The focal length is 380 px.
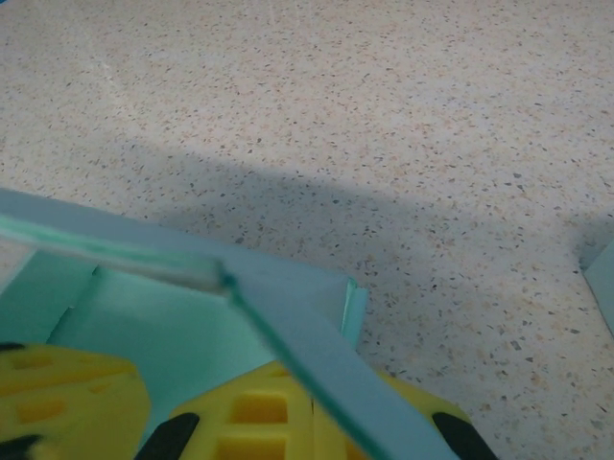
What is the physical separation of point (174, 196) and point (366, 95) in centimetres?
15.9

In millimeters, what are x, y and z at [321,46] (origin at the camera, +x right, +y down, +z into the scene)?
(12, -163, 325)

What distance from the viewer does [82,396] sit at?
0.099m

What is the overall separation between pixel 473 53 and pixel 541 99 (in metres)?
0.069

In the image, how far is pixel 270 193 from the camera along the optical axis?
242mm

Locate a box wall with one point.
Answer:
(288, 335)

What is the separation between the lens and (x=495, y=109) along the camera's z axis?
0.258m

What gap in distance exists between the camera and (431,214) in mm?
218

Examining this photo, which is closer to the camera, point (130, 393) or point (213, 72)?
point (130, 393)

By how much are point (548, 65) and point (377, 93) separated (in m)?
0.128

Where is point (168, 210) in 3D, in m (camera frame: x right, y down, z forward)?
(-0.091, -0.015, 0.245)

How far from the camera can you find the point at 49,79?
35.2 centimetres

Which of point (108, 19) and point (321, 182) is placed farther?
point (108, 19)

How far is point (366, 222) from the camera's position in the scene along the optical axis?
220 millimetres

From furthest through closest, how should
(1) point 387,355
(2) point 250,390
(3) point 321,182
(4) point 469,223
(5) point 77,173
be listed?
1. (5) point 77,173
2. (3) point 321,182
3. (4) point 469,223
4. (1) point 387,355
5. (2) point 250,390

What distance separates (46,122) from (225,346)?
0.269 m

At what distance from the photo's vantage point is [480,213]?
8.43 inches

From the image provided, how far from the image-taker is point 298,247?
0.217 metres
